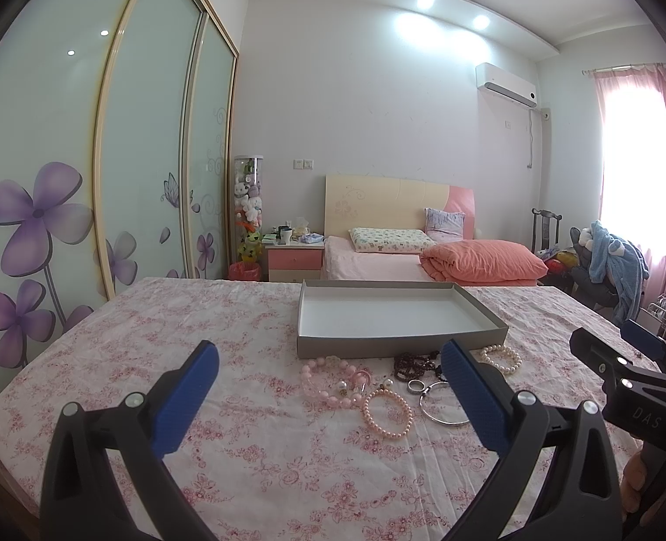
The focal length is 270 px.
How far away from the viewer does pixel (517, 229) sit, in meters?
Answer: Pixel (517, 229) is at a depth of 2.59 metres.
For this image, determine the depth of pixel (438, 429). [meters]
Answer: Pixel (438, 429) is at a depth of 0.22 metres.
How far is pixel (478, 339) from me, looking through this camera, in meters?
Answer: The camera sees pixel (478, 339) at a depth of 0.35 metres.
